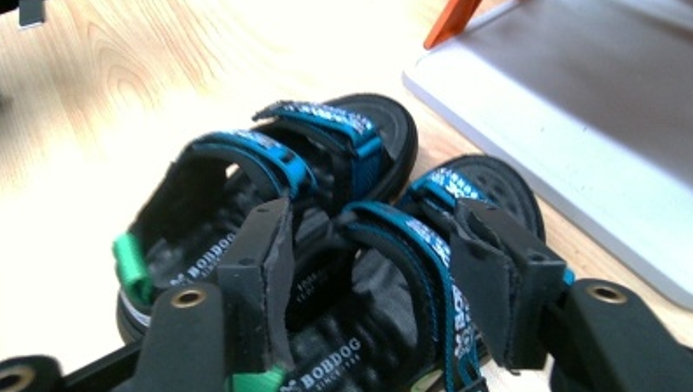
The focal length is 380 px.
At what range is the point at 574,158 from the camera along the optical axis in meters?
0.236

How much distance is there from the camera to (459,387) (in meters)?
0.122

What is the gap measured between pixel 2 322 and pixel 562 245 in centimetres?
31.2

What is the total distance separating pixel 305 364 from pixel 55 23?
40.2 centimetres

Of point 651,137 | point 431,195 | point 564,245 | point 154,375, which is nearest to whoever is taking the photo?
point 154,375

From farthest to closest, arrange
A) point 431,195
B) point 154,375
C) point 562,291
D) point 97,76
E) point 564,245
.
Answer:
point 97,76 → point 564,245 → point 431,195 → point 562,291 → point 154,375

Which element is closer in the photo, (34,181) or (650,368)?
(650,368)

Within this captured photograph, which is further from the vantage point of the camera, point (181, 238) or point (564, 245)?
point (564, 245)

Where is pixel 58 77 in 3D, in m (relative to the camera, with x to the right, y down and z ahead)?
(-0.239, -0.098, 0.311)

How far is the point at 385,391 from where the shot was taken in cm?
14.4

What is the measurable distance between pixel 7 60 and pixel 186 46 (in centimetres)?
15.7

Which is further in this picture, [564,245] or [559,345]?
[564,245]

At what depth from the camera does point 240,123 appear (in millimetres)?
276

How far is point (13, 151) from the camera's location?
0.269 meters

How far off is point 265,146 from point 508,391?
15.7 cm

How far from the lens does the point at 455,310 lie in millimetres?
107

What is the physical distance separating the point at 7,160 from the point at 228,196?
0.196m

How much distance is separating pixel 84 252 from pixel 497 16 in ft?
1.147

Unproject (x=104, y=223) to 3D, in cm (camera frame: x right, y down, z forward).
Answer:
(-15.1, 1.7, 23.3)

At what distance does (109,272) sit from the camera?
0.707 ft

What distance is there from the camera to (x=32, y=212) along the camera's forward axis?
0.239 m

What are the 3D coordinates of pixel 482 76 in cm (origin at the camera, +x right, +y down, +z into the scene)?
(10.0, -8.8, 28.1)

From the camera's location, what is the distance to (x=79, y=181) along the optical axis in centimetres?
25.2
